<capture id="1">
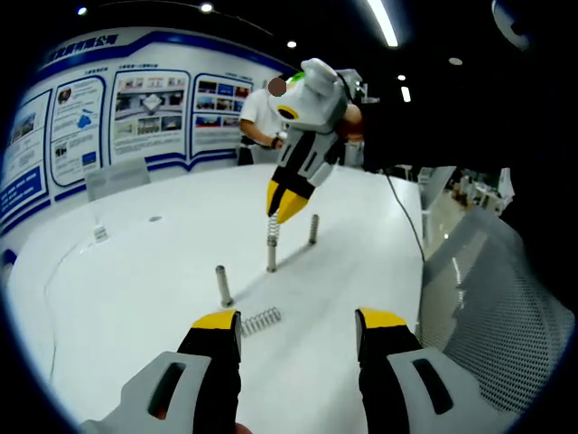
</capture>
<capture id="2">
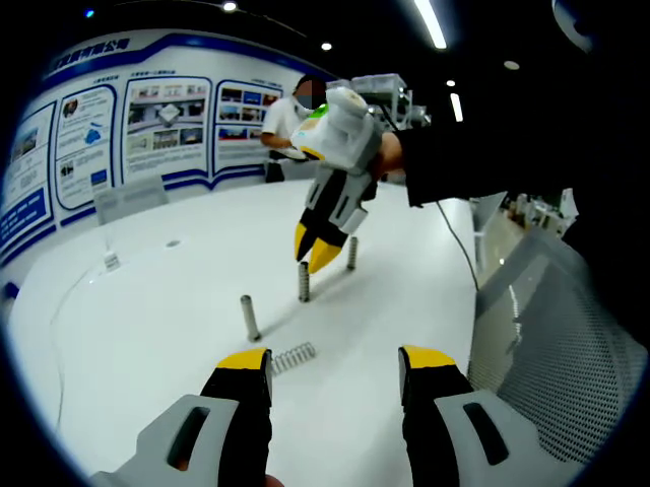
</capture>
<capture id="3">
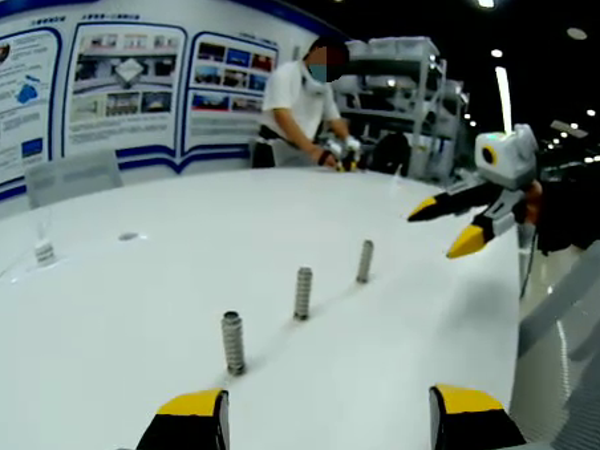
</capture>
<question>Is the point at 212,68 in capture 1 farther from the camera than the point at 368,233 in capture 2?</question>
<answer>Yes</answer>
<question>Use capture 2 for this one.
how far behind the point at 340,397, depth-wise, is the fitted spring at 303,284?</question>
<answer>11.3 centimetres</answer>
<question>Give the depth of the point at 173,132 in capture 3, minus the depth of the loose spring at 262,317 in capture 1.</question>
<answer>186.3 centimetres</answer>
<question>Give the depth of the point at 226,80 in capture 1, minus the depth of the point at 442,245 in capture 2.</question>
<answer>139.5 centimetres</answer>
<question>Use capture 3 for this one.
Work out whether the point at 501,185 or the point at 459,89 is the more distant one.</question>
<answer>The point at 459,89</answer>
